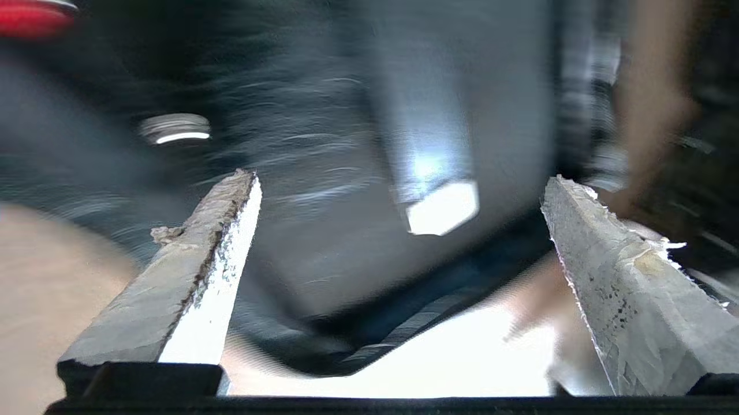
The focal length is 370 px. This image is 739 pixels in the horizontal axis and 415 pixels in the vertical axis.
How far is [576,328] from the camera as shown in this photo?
658mm

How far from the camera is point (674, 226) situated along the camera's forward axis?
1.778 feet

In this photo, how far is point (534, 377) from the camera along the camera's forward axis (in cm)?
70.9

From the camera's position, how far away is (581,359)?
2.372 feet

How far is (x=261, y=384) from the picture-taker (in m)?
0.406

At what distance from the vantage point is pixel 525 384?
0.711m

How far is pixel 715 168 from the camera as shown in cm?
47.9
